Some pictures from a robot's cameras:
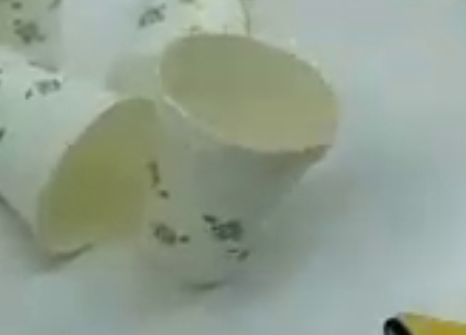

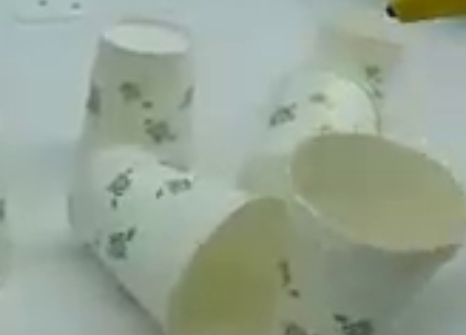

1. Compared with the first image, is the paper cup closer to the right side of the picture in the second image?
yes
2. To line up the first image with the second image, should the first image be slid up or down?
down
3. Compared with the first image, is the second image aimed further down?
no
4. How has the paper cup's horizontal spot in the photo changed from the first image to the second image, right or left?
right
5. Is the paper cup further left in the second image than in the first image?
no
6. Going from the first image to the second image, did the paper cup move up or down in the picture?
down
